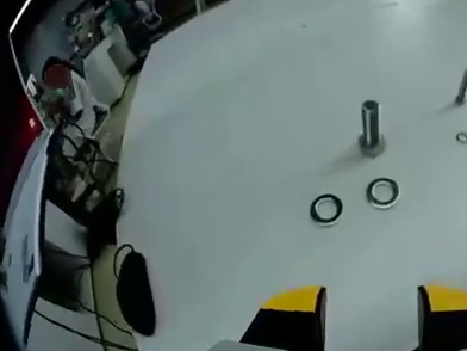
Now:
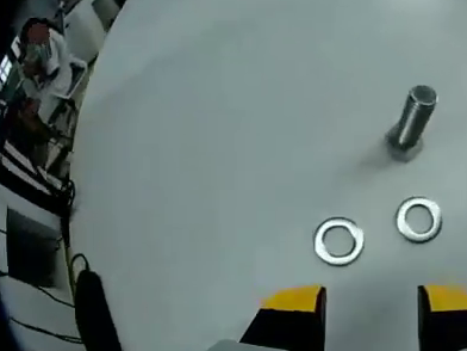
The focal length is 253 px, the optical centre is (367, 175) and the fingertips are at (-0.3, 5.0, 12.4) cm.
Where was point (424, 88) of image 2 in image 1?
[371, 102]
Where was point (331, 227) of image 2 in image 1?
[321, 202]
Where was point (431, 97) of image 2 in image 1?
[374, 106]
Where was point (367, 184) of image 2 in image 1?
[346, 172]
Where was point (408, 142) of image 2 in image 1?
[372, 142]
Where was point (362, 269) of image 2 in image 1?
[343, 227]
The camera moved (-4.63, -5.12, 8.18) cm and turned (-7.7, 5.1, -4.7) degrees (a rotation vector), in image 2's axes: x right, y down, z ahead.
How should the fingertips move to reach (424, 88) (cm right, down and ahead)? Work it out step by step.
In image 1: (371, 102)
Lens distortion: small
Without the rotation = (371, 102) rotated by (7.7, -5.1, 4.7) degrees = (356, 63)
Disparity in x = 356 − 424 = -68 px
Pixels from centre = 356 − 367 = -11 px
Depth = (focal length × move right − pixels from centre × move ahead) ÷ disparity = (253 × (-4.63) − (-11) × 8.18) ÷ (-68) = (-1171.39 − (-89.98)) ÷ (-68) = -1081.41 ÷ (-68) = 15.9 cm
Right of the camera ≈ 3.8 cm
Down from the camera ≈ -5.8 cm
Offset = (right, down, depth) − fingertips = (3.8, -5.8, 15.9) − (-0.3, 5.0, 12.4) = (4.1, -10.8, 3.5) cm
Between the fingers? no
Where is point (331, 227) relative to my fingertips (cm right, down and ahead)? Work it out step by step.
In image 1: (321, 202)
Lens distortion: small
Without the rotation = (321, 202) rotated by (7.7, -5.1, 4.7) degrees = (297, 163)
Disparity in y = 163 − 227 = -64 px
Pixels from centre = 163 − 175 = -12 px
Depth = (focal length × move down − pixels from centre × move ahead) ÷ disparity = (253 × (-5.12) − (-12) × 8.18) ÷ (-64) = (-1295.36 − (-98.16)) ÷ (-64) = -1197.2 ÷ (-64) = 18.7 cm
Right of the camera = (x − centre x) × depth ÷ focal length = (331 − 367) × 18.7 ÷ 253 = -2.7 cm
Down from the camera = (y − centre y) × depth ÷ focal length = (227 − 175) × 18.7 ÷ 253 = 3.8 cm
Offset = (right, down, depth) − fingertips = (-2.7, 3.8, 18.7) − (-0.3, 5.0, 12.4) = (-2.4, -1.2, 6.3) cm
Between the fingers? no
